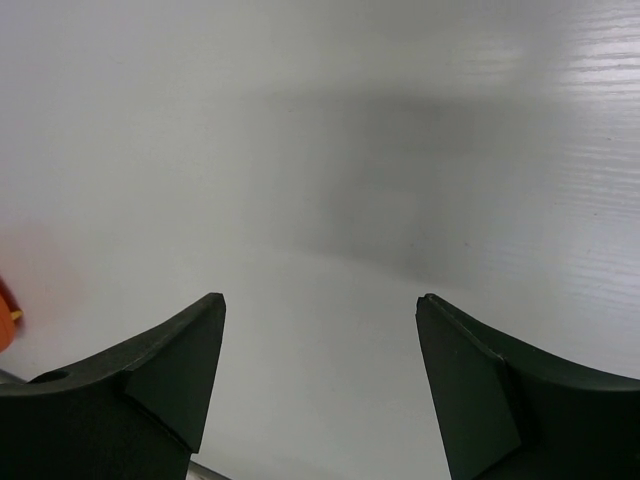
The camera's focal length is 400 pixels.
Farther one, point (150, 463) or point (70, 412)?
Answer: Point (150, 463).
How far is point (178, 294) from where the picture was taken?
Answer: 34.5 cm.
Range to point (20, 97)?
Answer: 32.6 cm.
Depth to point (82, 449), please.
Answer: 6.2 cm.
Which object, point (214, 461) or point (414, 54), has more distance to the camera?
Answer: Point (214, 461).
